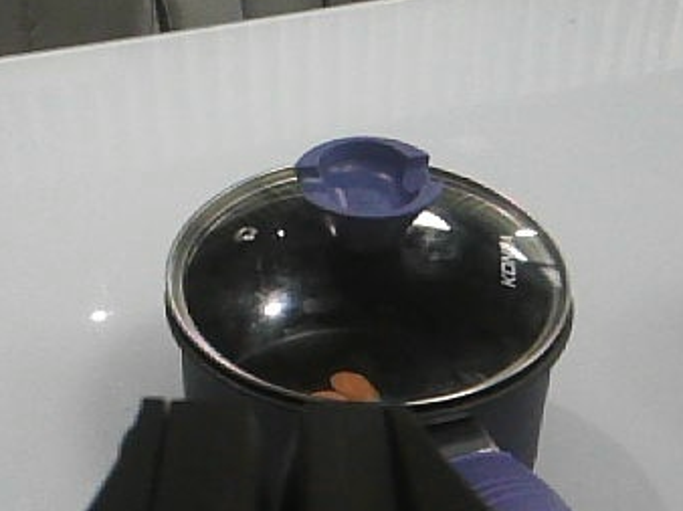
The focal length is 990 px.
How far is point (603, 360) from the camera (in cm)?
52.6
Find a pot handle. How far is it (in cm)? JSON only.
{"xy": [524, 501], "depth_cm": 32.5}
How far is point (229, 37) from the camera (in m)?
0.94
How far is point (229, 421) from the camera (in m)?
0.11
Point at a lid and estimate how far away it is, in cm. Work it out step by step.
Pixel: (362, 263)
Endpoints: (171, 257), (566, 283)
Span in pixels = sqrt((566 - 171)^2 + (283 - 257)^2) = 396 px
Real span: about 17.1 cm
Depth = focal length * real span / span in pixels = 990 * 17.1 / 396 = 42.8 cm
